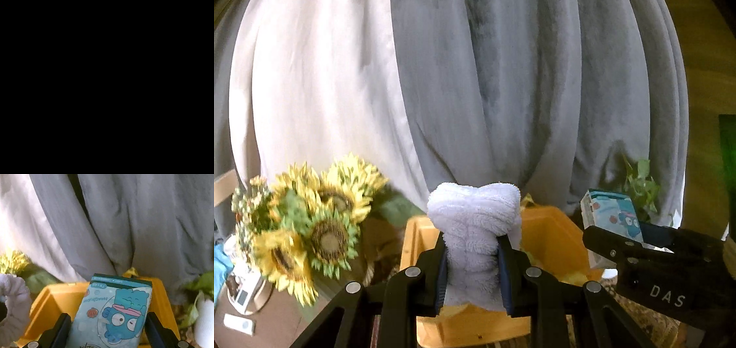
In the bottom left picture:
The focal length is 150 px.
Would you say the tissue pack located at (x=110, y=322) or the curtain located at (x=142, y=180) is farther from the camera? The curtain
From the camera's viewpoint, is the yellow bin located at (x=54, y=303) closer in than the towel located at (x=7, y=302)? No
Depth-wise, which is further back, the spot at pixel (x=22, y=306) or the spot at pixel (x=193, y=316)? The spot at pixel (x=193, y=316)
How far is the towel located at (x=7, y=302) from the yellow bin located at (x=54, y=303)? 26.3 centimeters
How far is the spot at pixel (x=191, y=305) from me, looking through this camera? 26.2 centimeters
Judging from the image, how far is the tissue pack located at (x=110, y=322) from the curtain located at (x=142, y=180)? 24.1 centimeters
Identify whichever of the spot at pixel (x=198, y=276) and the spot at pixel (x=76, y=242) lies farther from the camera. The spot at pixel (x=198, y=276)
